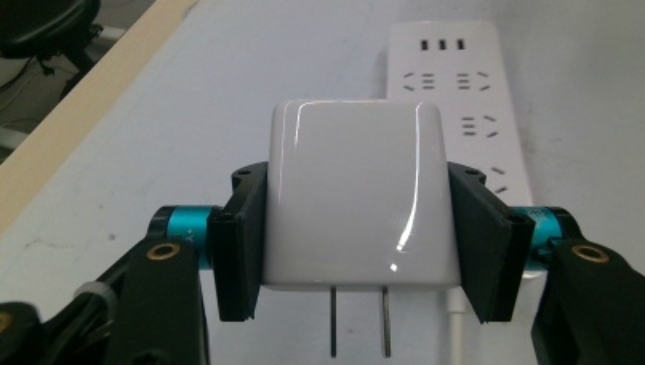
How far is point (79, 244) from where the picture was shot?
261mm

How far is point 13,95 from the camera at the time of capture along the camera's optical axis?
1384 mm

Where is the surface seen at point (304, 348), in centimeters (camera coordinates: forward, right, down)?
(20.5, -1.1, 9.9)

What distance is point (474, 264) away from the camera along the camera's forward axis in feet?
0.27

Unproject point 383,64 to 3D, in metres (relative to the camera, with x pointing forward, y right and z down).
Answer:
(0.316, 0.055, -0.107)

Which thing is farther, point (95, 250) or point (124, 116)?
point (124, 116)

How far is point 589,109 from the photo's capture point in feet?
0.87

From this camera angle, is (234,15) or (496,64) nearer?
(496,64)

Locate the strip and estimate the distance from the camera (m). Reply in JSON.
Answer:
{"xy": [471, 90], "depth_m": 0.251}

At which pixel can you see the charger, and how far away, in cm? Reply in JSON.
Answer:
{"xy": [356, 207], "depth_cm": 9.3}

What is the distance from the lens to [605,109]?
0.26m

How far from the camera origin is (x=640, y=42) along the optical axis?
293mm

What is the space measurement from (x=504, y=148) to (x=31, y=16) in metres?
1.20

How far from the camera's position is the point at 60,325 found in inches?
2.42

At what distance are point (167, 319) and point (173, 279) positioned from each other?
0.40 inches

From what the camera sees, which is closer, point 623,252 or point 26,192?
point 623,252

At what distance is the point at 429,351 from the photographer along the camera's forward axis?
196mm

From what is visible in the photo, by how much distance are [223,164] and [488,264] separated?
239 mm

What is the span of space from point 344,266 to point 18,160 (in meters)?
0.38
